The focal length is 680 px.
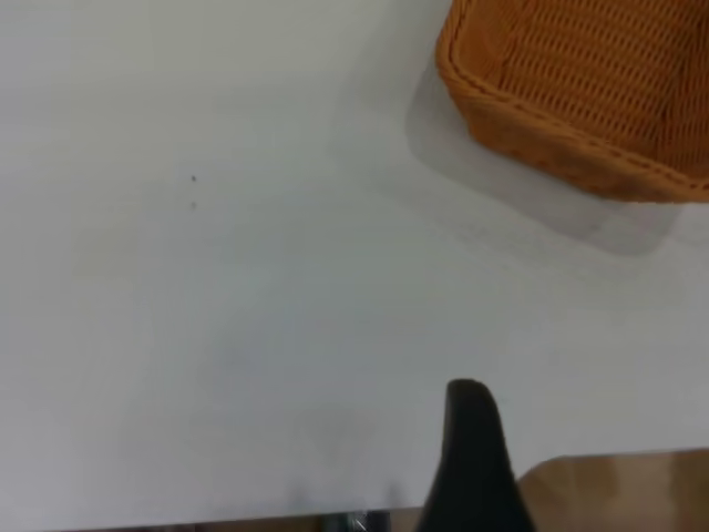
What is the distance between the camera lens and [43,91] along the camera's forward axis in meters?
0.51

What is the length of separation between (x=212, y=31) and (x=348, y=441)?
328 millimetres

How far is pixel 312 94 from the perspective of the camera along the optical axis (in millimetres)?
516

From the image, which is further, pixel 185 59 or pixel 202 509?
pixel 185 59

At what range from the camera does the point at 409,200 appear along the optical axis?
0.49m

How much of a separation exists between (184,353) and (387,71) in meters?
0.26

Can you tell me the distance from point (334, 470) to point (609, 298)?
225 millimetres

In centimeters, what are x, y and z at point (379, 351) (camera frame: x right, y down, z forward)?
(1.2, 5.3, 46.0)

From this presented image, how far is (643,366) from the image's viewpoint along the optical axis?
46.6 centimetres

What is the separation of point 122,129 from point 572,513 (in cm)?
40.8

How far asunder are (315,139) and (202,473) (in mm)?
248

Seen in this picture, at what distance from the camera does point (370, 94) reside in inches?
20.41

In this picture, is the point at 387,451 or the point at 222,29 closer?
the point at 387,451

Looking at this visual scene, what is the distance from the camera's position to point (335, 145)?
50.5cm

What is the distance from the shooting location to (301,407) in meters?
0.45

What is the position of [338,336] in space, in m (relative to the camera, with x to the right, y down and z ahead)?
(-0.016, 0.043, 0.462)

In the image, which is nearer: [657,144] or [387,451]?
[387,451]

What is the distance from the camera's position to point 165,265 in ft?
1.55

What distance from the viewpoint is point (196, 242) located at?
0.48 meters

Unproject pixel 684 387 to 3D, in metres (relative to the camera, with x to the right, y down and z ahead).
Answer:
(0.218, 0.077, 0.463)

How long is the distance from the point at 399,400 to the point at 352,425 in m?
0.04
